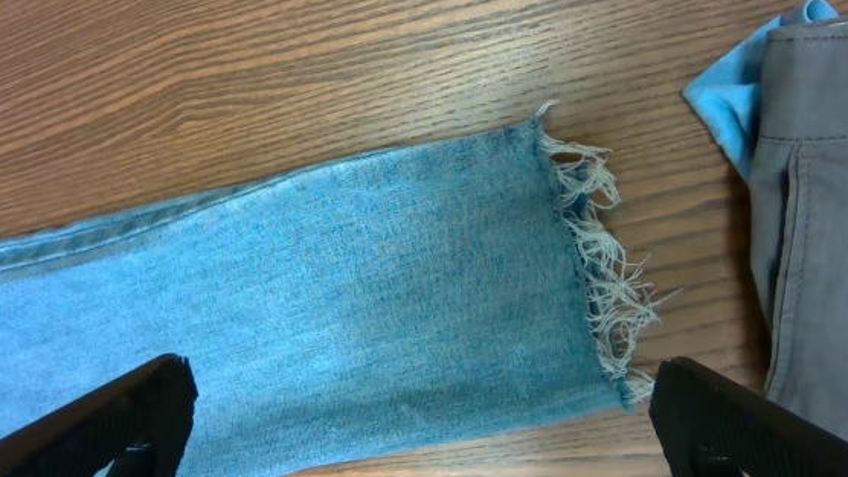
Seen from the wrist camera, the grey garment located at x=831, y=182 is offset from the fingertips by five inches to the right.
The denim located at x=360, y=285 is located six inches from the end effector's fingertips.
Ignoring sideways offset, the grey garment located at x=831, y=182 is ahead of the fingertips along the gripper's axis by three inches.
